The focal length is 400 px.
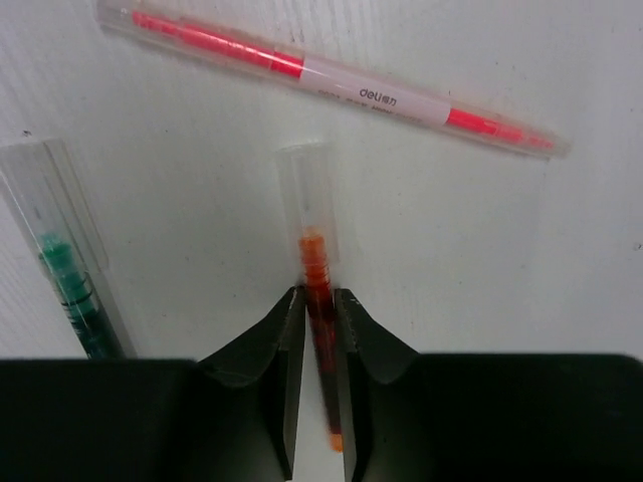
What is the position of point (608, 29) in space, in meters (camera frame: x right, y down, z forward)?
(0.096, -0.069, 0.129)

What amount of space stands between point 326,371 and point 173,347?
6.1 cm

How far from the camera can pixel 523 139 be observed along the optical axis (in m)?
0.136

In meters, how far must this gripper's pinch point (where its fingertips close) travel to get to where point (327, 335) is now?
0.017

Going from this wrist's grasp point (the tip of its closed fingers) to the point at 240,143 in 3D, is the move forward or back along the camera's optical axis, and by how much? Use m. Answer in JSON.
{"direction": "back", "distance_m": 0.026}

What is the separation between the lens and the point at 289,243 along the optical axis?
14.1 cm

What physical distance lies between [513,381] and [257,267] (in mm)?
117

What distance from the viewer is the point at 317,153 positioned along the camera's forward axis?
129 mm

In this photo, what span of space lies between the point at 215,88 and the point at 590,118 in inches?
5.18

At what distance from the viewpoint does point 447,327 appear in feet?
0.565

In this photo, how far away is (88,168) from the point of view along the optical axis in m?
0.117

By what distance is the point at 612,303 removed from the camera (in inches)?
7.32

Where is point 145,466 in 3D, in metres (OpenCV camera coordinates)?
(-0.013, 0.017, 0.030)

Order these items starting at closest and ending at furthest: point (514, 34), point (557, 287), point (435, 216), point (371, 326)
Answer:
point (371, 326)
point (514, 34)
point (435, 216)
point (557, 287)

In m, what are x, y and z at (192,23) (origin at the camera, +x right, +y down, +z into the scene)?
(-0.034, -0.059, 0.106)

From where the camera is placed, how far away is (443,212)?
14.7 centimetres

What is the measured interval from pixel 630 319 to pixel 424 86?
0.538 ft

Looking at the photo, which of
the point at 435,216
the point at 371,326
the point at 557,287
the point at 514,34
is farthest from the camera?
the point at 557,287

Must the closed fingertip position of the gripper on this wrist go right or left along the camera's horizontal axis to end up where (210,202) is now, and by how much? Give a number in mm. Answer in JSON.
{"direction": "left", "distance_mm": 35}

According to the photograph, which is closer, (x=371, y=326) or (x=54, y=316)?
(x=371, y=326)

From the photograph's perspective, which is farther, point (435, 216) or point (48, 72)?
point (435, 216)

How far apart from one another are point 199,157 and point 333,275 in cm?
6.4

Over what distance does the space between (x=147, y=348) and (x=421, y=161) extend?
12.2cm

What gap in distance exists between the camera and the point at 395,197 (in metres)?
0.141

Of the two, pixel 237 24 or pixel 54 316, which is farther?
pixel 54 316

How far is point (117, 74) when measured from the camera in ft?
0.356

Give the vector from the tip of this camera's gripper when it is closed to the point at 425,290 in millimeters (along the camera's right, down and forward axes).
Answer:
(44, 0, 12)
